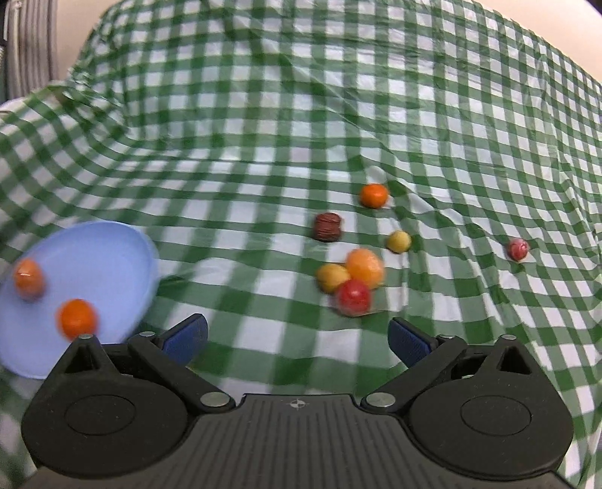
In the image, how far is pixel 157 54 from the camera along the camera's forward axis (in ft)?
1.36

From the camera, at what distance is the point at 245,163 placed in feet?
1.44

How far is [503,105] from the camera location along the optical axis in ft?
1.38

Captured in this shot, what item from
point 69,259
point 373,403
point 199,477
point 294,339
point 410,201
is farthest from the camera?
point 410,201

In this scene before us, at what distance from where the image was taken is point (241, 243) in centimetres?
29.1

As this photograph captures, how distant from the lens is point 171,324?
8.07 inches

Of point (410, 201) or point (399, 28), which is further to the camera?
point (399, 28)

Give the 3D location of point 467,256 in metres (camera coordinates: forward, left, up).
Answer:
(0.294, -0.200, -0.006)

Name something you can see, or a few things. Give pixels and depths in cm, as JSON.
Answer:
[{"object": "blue plate", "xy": [94, 260], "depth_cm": 23.9}, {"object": "red fruit", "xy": [354, 297], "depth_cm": 22.0}]

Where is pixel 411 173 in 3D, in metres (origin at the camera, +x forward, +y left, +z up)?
(0.429, -0.186, 0.129)

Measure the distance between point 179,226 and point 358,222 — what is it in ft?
0.70

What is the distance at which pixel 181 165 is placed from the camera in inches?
16.54

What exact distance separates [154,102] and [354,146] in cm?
40.0

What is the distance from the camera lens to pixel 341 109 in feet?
1.49

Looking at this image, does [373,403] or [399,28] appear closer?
[373,403]

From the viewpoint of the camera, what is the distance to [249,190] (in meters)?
0.37

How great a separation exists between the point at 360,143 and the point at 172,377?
0.46 meters

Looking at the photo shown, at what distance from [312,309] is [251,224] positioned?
133mm
